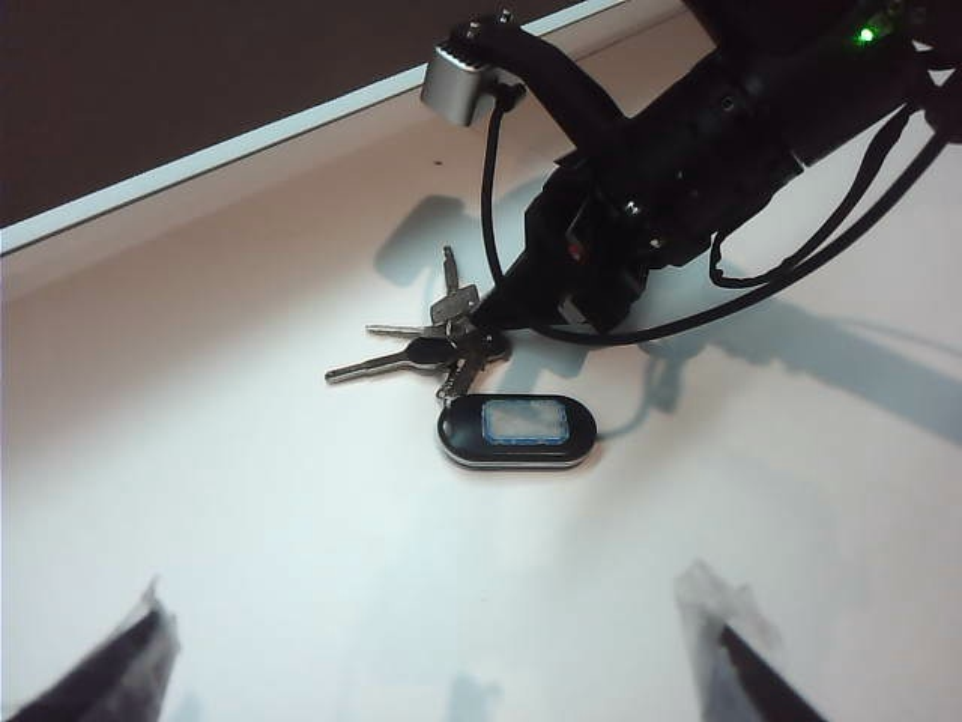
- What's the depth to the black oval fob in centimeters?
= 29.4
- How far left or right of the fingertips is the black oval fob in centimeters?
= 0.4 right
